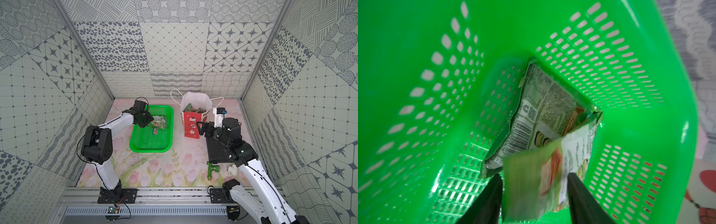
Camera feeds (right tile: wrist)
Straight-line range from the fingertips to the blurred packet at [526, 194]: 0.7 inches.
